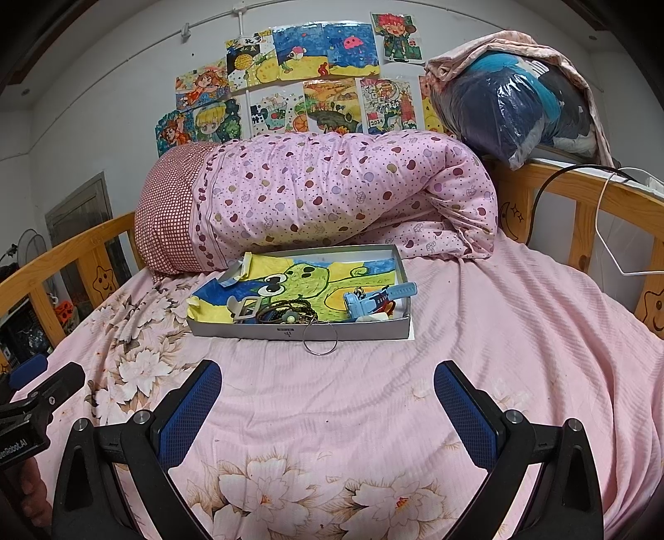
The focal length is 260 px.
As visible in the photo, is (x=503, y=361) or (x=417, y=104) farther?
(x=417, y=104)

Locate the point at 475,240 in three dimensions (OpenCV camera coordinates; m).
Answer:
(0.294, -0.098, 0.442)

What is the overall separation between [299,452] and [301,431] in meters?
0.023

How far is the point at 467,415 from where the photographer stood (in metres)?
0.074

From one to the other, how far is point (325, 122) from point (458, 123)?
73.7 cm

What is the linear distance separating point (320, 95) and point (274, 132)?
0.288m

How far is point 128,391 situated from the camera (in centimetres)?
26.3

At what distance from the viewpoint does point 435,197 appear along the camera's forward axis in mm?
476

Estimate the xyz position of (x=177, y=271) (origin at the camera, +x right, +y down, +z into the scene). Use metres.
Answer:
(-0.406, -0.048, 0.605)

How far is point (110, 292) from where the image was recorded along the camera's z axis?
0.527 metres

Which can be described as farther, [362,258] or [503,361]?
[362,258]

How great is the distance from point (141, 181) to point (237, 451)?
1501 millimetres

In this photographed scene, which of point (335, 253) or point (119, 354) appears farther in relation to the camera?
point (335, 253)

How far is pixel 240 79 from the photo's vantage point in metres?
0.868

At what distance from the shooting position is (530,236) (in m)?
0.428

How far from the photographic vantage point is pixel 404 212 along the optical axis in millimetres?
539

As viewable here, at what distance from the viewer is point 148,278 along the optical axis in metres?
0.597

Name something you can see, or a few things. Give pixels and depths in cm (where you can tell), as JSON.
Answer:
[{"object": "thin metal ring", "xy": [318, 339]}, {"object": "shallow grey box", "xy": [299, 332], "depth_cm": 33.7}, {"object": "pale blue watch", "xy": [376, 301], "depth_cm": 33.5}, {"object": "wall", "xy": [427, 41]}, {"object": "pink flowered sheet", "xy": [498, 332], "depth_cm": 26.9}, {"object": "rolled pink quilt", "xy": [332, 195], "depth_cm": 46.9}]
